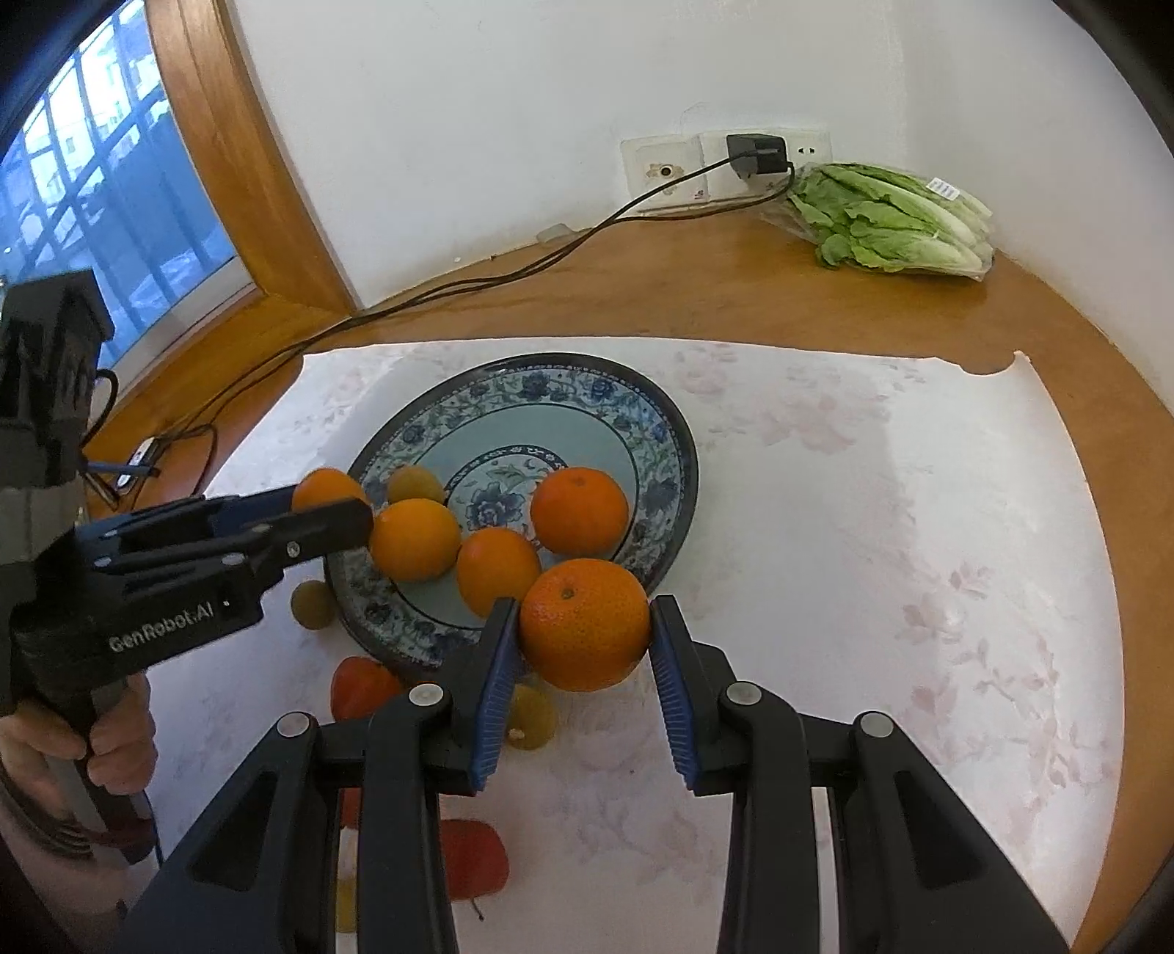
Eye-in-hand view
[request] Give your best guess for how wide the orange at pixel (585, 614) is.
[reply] around 3.2 centimeters
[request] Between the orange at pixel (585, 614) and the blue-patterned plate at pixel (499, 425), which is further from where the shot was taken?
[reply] the blue-patterned plate
